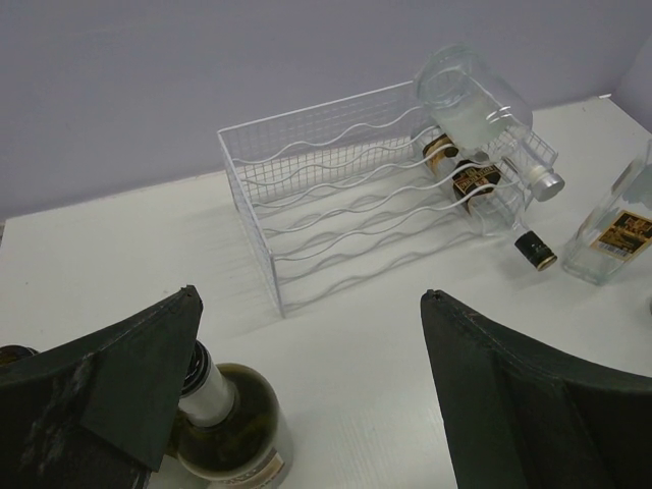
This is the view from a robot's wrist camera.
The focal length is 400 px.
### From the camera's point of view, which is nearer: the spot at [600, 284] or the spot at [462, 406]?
spot at [462, 406]

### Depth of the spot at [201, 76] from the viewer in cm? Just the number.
53.0

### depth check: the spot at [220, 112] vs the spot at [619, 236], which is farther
spot at [220, 112]

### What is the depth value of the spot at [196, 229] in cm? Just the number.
59.1

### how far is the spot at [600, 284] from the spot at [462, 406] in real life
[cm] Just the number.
54.9

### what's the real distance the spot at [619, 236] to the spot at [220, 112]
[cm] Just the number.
54.9

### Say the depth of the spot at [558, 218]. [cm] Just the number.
61.1

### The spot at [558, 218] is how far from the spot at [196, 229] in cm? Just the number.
55.3

